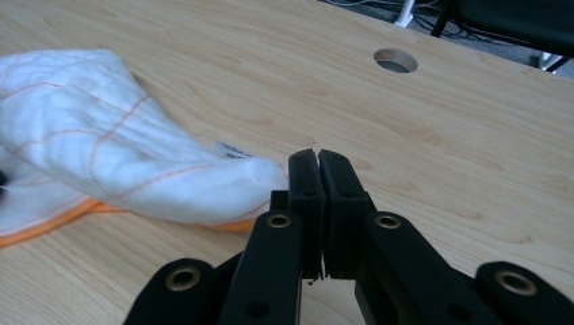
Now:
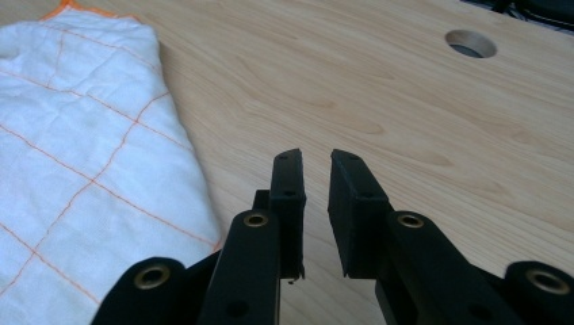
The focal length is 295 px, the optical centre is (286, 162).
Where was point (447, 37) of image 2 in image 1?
[376, 55]
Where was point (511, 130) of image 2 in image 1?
[424, 135]
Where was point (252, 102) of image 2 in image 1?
[198, 123]
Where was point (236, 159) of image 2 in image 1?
hidden
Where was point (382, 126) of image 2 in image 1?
[314, 138]
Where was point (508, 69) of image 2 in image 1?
[425, 82]
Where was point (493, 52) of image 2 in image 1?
[415, 67]
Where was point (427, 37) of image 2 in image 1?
[358, 56]
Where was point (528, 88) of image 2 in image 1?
[441, 98]
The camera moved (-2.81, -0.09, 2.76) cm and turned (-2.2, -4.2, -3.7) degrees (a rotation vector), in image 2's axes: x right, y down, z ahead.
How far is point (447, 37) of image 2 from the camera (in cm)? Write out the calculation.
Match in image 1: (376, 55)
Lens distortion: small
Corrected for the turn = (376, 55) rotated by (2.2, 4.2, 3.7) degrees = (409, 46)
Parallax in x = 409 − 447 = -38 px
Pixels from centre = 409 − 286 = 123 px
Depth = (focal length × move right − pixels from centre × move ahead) ÷ parallax = (295 × (-2.81) − 123 × 2.76) ÷ (-38) = (-828.95 − 339.48) ÷ (-38) = -1168.43 ÷ (-38) = 30.7 cm
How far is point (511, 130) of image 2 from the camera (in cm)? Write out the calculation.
Match in image 1: (424, 135)
Lens distortion: small
Corrected for the turn = (424, 135) rotated by (2.2, 4.2, 3.7) degrees = (454, 132)
Parallax in x = 454 − 511 = -57 px
Pixels from centre = 454 − 286 = 168 px
Depth = (focal length × move right − pixels from centre × move ahead) ÷ parallax = (295 × (-2.81) − 168 × 2.76) ÷ (-57) = (-828.95 − 463.68) ÷ (-57) = -1292.63 ÷ (-57) = 22.7 cm
